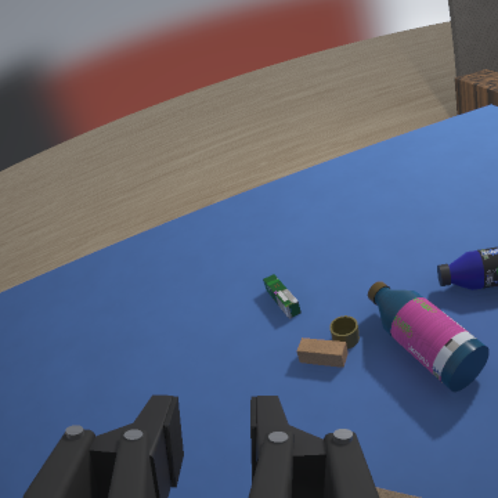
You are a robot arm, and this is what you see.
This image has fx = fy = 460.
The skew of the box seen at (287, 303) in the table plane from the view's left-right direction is 67°.
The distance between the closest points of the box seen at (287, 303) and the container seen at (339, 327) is 67 mm.
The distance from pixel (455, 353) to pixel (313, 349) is 177 mm.
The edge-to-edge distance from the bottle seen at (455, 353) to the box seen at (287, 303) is 98 mm.
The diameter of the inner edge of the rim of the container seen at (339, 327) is 31 mm.
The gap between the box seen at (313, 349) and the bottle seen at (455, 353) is 50 mm.
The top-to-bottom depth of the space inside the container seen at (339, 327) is 22 mm.
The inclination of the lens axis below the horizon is 33°.
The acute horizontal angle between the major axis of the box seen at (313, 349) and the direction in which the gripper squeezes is 22°.
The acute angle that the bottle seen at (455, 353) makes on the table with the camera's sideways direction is 65°.
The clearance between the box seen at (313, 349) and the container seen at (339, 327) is 7 mm.
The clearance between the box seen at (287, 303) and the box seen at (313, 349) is 65 mm.
